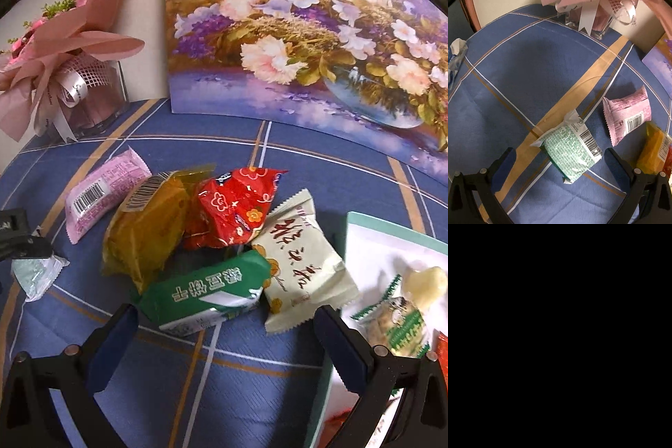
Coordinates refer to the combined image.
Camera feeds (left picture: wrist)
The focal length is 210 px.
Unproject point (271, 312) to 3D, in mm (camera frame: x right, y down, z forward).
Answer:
(30, 55, 122)

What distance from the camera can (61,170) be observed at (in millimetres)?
245

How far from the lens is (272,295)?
12.3 centimetres

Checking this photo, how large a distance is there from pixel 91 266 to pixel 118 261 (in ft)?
0.164

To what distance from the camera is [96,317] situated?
0.131 m

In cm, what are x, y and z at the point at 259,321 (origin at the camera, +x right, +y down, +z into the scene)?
(2.4, 6.5, 12.9)

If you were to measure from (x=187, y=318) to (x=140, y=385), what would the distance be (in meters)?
0.071

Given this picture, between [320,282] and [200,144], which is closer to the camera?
[320,282]

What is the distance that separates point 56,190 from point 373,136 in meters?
0.449

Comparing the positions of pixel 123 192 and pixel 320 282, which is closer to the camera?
pixel 320 282

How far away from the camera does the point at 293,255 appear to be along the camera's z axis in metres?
0.128

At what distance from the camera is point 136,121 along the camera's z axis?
0.298 metres

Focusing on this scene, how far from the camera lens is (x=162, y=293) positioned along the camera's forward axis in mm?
103

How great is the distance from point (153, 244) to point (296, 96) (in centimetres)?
25.5

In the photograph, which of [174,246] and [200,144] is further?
[200,144]

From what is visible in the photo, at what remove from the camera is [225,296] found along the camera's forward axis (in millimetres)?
103

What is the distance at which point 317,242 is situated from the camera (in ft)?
0.411
